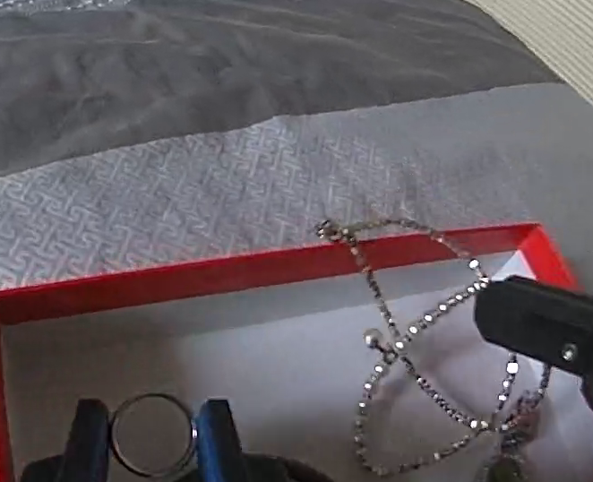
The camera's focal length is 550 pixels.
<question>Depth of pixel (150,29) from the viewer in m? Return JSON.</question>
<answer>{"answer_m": 0.292}</answer>
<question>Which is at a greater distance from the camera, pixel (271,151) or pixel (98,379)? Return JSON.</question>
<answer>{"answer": "pixel (271,151)"}</answer>
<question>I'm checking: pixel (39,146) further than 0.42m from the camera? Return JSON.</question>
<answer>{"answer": false}</answer>
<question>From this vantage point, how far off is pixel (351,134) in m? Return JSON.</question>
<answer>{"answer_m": 0.268}</answer>
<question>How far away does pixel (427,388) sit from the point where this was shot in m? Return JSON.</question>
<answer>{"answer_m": 0.191}</answer>
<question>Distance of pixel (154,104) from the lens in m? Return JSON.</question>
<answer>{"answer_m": 0.241}</answer>
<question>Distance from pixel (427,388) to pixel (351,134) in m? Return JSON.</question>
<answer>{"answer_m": 0.131}</answer>
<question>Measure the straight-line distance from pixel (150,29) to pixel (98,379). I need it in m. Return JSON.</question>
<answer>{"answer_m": 0.218}</answer>
